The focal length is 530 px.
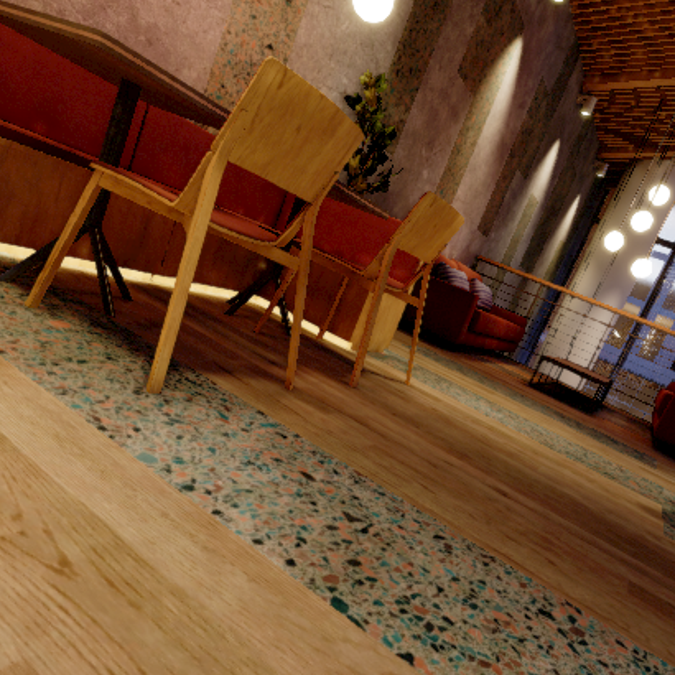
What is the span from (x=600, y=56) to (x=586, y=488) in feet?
24.5

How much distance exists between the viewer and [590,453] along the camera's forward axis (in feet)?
8.98

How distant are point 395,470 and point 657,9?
7257 mm

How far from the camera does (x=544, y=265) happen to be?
1032cm

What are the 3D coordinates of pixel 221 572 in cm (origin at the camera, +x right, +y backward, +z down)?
(-17, -80, 36)

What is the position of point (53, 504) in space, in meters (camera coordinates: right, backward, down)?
(-0.42, -0.84, 0.25)

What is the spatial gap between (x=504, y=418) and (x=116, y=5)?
2700 millimetres

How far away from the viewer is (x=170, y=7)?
286cm

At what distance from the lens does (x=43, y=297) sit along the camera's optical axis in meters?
1.85

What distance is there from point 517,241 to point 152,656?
863 cm

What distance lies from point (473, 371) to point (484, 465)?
2485mm

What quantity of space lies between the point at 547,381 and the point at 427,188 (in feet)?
8.66

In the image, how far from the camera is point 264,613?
0.74 metres

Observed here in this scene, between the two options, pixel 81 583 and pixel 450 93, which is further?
pixel 450 93

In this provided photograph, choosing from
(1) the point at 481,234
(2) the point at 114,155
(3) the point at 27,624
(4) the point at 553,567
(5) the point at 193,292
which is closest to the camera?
(3) the point at 27,624

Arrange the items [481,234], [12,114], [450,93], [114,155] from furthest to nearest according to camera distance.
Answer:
[481,234] → [450,93] → [12,114] → [114,155]

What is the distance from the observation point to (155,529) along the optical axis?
854 mm

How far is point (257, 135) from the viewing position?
1.43 meters

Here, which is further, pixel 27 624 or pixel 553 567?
pixel 553 567

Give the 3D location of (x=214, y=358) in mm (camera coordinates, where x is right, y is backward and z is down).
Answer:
(-403, -1882, 80)

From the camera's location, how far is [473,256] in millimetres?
7172

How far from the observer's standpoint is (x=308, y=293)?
3148 millimetres

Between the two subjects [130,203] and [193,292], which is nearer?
[130,203]
